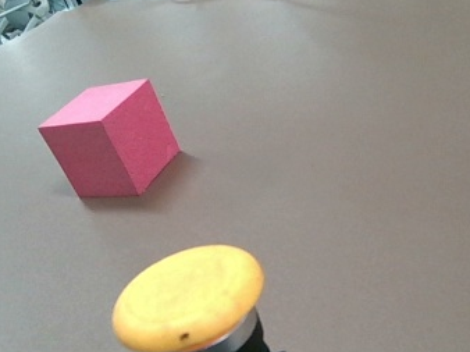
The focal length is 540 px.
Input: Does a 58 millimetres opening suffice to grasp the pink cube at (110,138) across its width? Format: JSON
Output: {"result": false}
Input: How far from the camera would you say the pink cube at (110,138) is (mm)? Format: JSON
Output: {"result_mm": 343}
